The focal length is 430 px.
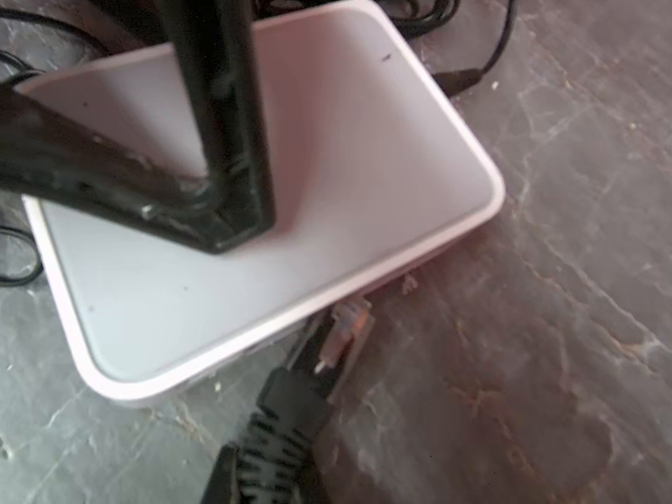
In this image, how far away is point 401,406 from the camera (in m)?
0.118

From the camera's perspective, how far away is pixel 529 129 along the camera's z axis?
161 mm

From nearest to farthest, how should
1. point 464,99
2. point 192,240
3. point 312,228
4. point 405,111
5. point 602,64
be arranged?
point 192,240 → point 312,228 → point 405,111 → point 464,99 → point 602,64

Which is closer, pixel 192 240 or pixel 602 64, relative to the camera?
pixel 192 240

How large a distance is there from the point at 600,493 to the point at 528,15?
154 millimetres

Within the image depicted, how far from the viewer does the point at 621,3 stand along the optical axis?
0.198m

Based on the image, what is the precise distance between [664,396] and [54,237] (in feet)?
0.550

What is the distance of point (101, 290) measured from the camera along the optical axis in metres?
0.076

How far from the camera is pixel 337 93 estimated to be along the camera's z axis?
0.109 meters

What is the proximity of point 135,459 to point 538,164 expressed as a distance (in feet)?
0.485

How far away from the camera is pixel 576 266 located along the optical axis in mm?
150

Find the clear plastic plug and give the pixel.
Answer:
(344, 328)

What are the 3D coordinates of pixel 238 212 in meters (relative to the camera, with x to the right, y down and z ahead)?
(-0.017, -0.006, 0.071)

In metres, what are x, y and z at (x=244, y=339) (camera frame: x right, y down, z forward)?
(-0.018, 0.016, 0.083)

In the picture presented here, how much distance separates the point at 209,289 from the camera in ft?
0.272

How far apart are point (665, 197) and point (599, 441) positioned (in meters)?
0.086

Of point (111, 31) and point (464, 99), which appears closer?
point (111, 31)

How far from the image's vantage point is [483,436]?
0.123m
